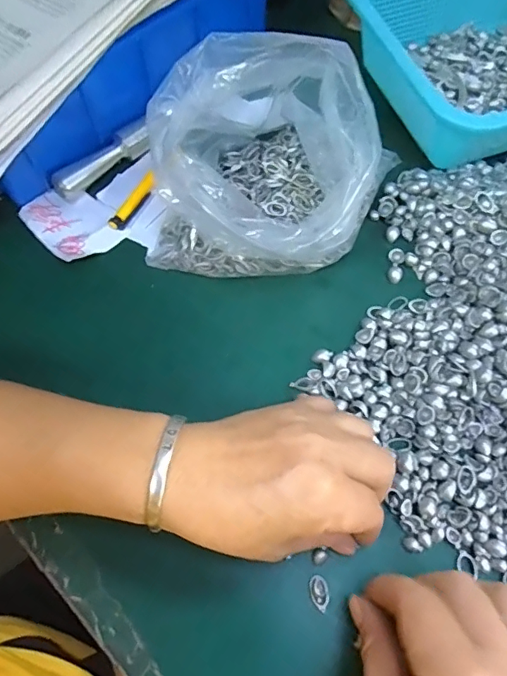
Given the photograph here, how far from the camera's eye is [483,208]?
0.338 m

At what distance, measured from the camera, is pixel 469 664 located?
18.3 centimetres

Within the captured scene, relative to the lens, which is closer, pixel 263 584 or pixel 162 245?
pixel 263 584

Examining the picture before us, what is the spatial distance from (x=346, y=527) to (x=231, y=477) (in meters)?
0.057

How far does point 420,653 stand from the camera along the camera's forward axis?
0.197m

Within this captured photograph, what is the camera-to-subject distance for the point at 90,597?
0.267 meters

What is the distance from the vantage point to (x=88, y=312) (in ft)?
1.109

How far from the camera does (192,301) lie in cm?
34.8

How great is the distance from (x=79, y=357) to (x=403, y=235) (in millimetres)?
246

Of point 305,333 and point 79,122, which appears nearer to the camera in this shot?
point 305,333

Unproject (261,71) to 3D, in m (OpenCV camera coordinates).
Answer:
(0.005, -0.178, 0.329)

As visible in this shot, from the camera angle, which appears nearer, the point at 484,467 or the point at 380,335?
the point at 484,467

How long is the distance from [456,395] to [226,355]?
0.489 ft

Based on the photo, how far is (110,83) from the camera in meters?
0.366

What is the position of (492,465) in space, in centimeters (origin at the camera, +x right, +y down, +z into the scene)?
(14.2, 7.6, 29.2)

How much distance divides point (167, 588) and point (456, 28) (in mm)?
510

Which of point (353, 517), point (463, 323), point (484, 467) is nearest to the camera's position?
point (353, 517)

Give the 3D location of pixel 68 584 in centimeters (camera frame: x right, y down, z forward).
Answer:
(-10.1, 13.5, 27.0)

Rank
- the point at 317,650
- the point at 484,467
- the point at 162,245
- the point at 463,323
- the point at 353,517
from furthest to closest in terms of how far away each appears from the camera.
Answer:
the point at 162,245
the point at 463,323
the point at 484,467
the point at 317,650
the point at 353,517

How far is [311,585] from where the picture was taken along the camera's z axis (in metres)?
0.266

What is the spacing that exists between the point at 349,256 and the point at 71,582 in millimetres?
274

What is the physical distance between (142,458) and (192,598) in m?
0.097

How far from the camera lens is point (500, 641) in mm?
202
